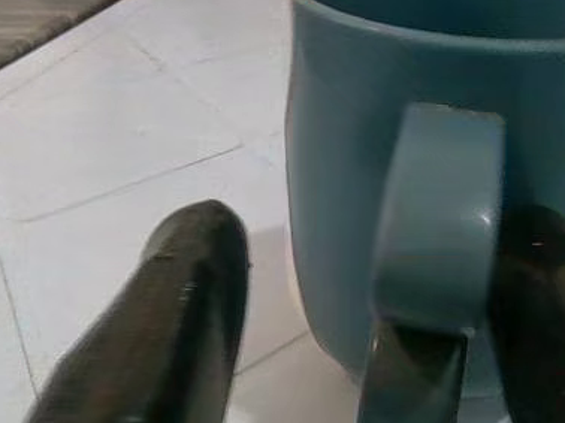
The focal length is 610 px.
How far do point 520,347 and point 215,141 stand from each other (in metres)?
0.22

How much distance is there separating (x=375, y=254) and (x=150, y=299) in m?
0.03

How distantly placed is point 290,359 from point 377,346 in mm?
91

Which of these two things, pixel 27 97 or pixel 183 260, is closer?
pixel 183 260

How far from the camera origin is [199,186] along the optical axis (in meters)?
0.25

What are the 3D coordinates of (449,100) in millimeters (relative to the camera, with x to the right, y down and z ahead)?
(26, -17, 91)

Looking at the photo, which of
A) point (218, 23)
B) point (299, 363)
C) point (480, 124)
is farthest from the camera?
point (218, 23)

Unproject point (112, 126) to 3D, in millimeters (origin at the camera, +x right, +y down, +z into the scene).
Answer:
(-82, -42, 299)

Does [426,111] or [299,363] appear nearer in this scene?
[426,111]

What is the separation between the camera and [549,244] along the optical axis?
79mm

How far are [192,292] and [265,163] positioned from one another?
19.9 cm

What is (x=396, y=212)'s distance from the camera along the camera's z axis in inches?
2.95

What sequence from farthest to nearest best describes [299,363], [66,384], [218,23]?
[218,23] → [299,363] → [66,384]

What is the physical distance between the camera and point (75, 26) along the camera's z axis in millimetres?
435

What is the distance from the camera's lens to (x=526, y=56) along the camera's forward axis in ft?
0.28

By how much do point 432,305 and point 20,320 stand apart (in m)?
0.15

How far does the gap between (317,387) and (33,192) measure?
14.9 cm

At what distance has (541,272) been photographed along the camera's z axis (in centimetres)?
7.5

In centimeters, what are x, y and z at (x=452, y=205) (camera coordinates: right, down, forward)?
(2.1, -0.1, 7.4)

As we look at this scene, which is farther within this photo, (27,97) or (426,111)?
(27,97)

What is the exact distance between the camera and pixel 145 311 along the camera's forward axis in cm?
6.9

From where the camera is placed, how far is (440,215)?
0.240ft

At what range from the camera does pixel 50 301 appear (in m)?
0.19
